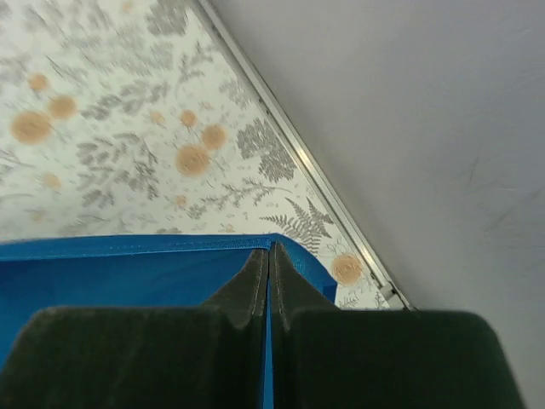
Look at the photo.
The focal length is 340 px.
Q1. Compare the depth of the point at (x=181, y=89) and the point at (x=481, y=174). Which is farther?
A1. The point at (x=181, y=89)

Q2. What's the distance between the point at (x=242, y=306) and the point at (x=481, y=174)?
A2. 259 mm

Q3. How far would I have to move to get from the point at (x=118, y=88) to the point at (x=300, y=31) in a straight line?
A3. 227 mm

